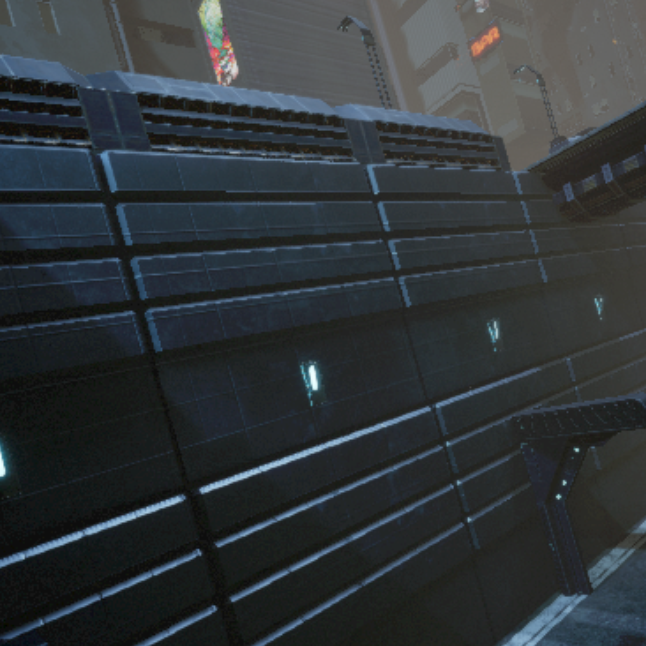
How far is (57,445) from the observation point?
893 centimetres

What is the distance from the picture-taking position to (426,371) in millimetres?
13438

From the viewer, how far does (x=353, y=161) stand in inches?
561

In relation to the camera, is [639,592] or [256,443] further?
[639,592]

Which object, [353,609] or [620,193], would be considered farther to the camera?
[620,193]

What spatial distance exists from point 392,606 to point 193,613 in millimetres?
4104

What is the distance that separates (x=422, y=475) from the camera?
12.3m

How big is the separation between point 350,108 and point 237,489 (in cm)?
1037

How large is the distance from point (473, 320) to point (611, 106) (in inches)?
2255

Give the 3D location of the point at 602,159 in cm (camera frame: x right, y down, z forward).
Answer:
(846, -487, 1650)

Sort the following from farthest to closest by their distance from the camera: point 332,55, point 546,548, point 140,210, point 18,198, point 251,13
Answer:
1. point 332,55
2. point 251,13
3. point 546,548
4. point 140,210
5. point 18,198

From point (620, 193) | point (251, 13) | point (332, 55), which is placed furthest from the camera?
point (332, 55)

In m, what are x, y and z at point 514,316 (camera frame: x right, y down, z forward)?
(5.60, -0.15, 15.87)

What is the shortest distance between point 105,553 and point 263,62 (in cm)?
2447

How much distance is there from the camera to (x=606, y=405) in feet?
40.2

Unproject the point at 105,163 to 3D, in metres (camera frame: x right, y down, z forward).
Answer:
(-3.61, -2.65, 10.36)

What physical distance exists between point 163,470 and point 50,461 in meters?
1.65

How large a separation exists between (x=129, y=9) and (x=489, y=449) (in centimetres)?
2583

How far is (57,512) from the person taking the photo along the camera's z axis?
8684mm

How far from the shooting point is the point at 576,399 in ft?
53.3

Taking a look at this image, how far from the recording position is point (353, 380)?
1221 cm

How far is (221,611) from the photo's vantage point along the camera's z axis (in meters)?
9.62

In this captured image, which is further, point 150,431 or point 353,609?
point 353,609
